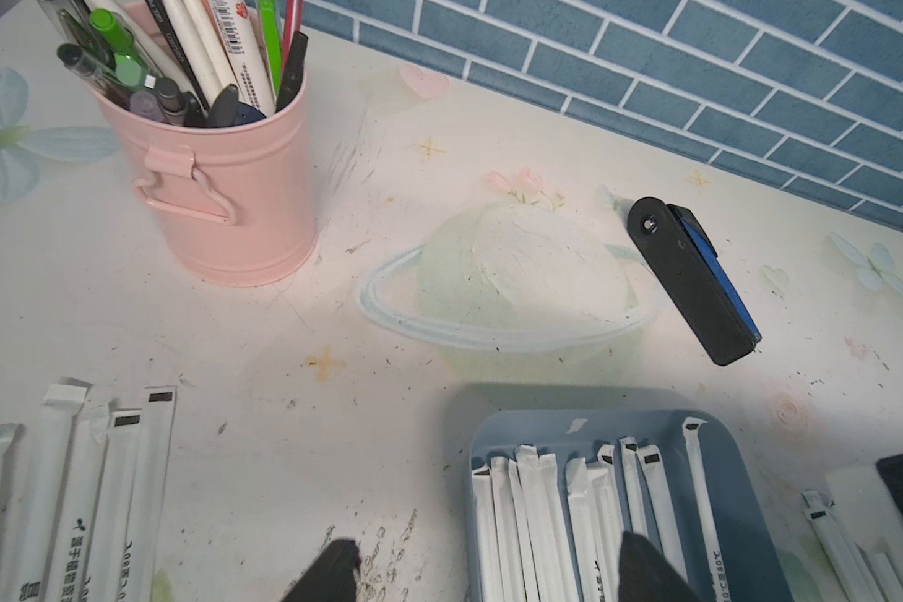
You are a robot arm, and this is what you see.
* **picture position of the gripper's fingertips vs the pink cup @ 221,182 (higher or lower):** lower
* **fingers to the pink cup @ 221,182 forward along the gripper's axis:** 14 cm
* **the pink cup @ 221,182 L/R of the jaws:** left
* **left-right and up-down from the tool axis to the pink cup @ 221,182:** left: 13 cm; up: 5 cm
